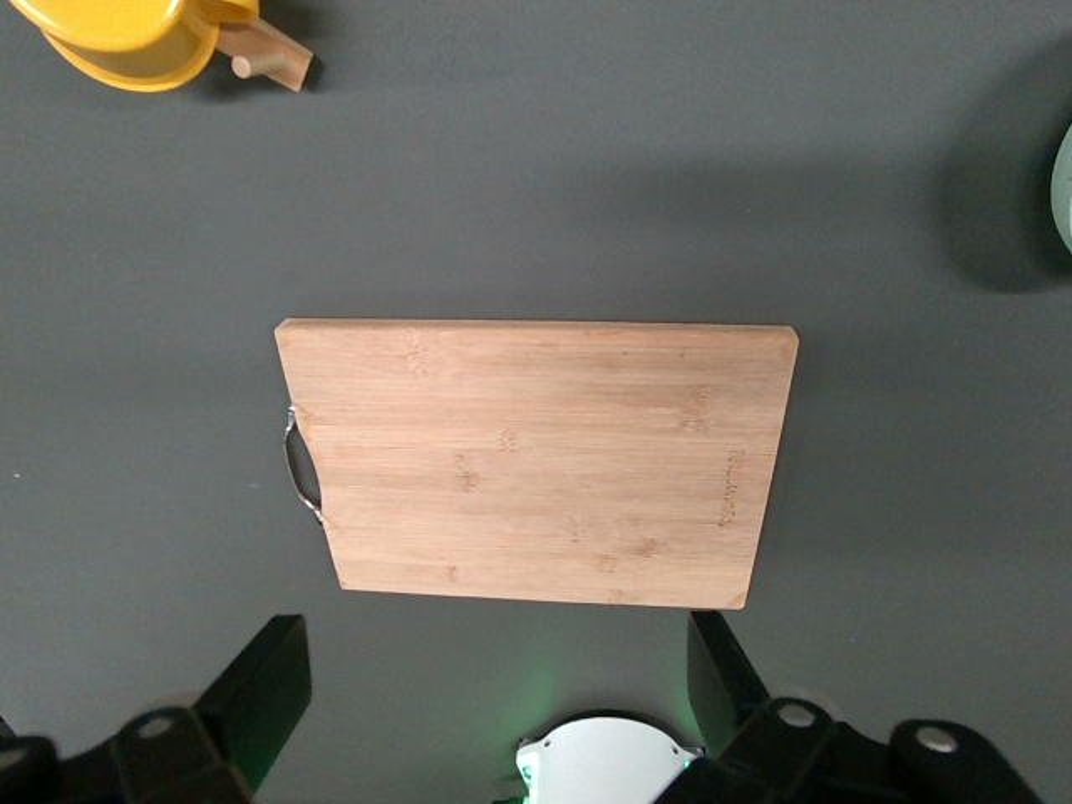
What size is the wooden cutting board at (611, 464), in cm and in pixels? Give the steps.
Actual size ≈ 32.5 cm
Endpoints: (312, 458), (773, 468)
Size in pixels = sqrt((773 - 312)^2 + (468 - 458)^2) = 461 px
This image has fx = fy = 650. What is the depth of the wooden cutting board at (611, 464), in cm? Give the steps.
Distance from the camera = focal length * actual size / size in pixels = 650 * 32.5 / 461 = 45.8 cm
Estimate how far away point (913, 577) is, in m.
0.496
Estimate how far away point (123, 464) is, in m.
0.506
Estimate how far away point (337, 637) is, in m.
0.589
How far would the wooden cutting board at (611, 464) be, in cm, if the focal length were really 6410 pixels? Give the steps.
Distance from the camera = focal length * actual size / size in pixels = 6410 * 32.5 / 461 = 451.9 cm
